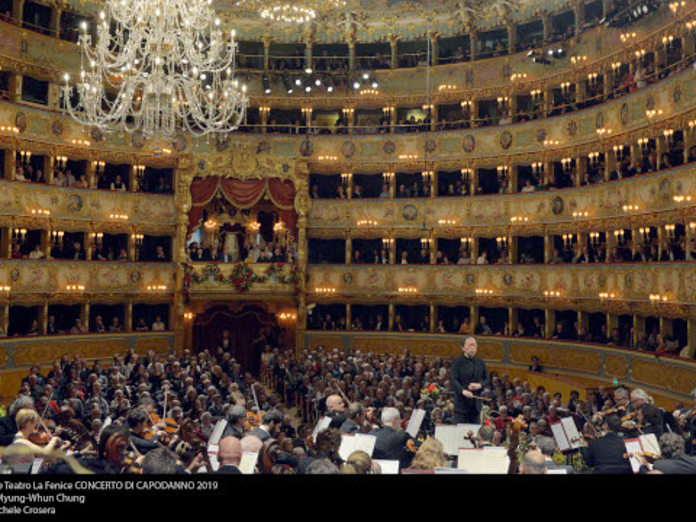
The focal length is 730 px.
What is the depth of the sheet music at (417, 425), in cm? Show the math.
Edges: (421, 408), (410, 436)
Physical span ≈ 36.3 cm
Span in pixels = √((421 - 410)² + (436 - 408)²) = 30 px
Depth = focal length · physical span / span in pixels = 730 · 36.3 / 30 = 883.3 cm
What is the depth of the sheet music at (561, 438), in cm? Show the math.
Edges: (554, 422), (566, 451)
Physical span ≈ 39.7 cm
Span in pixels = √((566 - 554)² + (451 - 422)²) = 31 px
Depth = focal length · physical span / span in pixels = 730 · 39.7 / 31 = 934.9 cm
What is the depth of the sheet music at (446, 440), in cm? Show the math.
Edges: (448, 424), (448, 456)
Physical span ≈ 33.8 cm
Span in pixels = 456 - 424 = 32 px
Depth = focal length · physical span / span in pixels = 730 · 33.8 / 32 = 771.1 cm
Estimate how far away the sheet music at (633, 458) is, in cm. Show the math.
Edges: (629, 438), (638, 471)
Physical span ≈ 33.7 cm
Span in pixels = √((638 - 629)² + (471 - 438)²) = 34 px
Depth = focal length · physical span / span in pixels = 730 · 33.7 / 34 = 723.6 cm
